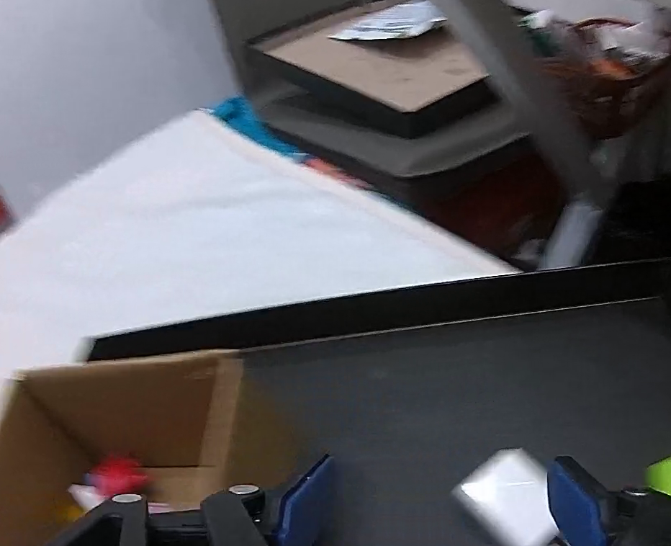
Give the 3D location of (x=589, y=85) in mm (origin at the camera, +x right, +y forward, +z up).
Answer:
(234, 453, 188)

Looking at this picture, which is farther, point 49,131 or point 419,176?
point 49,131

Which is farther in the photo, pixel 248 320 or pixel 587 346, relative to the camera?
pixel 248 320

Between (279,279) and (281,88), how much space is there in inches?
18.43

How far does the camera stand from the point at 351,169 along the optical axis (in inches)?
22.30

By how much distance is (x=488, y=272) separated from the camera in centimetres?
34.2

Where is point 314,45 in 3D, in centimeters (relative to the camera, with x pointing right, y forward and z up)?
(-4.0, 72.7, 32.7)

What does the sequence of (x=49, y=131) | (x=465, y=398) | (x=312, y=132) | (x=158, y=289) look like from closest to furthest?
1. (x=465, y=398)
2. (x=158, y=289)
3. (x=312, y=132)
4. (x=49, y=131)

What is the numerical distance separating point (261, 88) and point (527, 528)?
71.9cm

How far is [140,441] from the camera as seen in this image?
0.877ft

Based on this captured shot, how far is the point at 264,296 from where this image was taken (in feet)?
1.271

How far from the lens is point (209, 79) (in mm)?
1567

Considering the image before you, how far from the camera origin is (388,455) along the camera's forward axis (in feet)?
0.871

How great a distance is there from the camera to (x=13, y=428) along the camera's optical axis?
24.0 cm

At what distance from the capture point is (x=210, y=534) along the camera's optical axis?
7.8 centimetres

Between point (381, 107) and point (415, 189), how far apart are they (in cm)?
10.3

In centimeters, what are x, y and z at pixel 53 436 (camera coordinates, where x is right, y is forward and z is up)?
(-16.5, 26.6, -8.6)

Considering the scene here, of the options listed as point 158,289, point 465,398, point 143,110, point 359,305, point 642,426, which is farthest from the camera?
point 143,110

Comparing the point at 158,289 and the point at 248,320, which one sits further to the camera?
the point at 158,289

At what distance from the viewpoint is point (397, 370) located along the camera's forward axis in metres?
0.303

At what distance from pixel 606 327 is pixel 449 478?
0.131m

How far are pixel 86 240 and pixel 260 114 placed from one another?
1.017 ft

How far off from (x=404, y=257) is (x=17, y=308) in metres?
0.397
